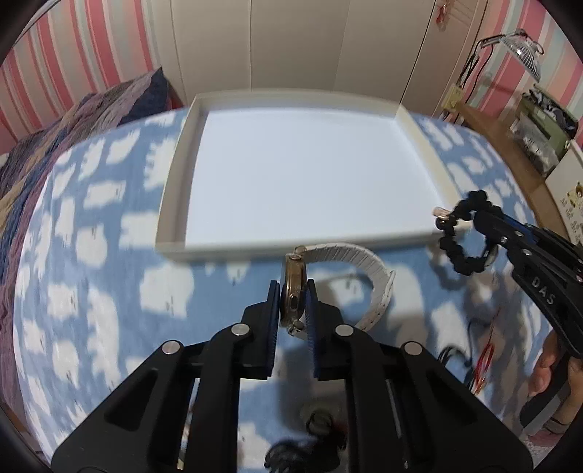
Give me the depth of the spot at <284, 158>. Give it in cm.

25.3

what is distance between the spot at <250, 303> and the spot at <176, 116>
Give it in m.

0.294

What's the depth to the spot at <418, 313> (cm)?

18.5

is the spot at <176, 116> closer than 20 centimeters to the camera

Nope

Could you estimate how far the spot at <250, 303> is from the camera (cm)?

17.8

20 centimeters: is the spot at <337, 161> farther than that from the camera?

Yep

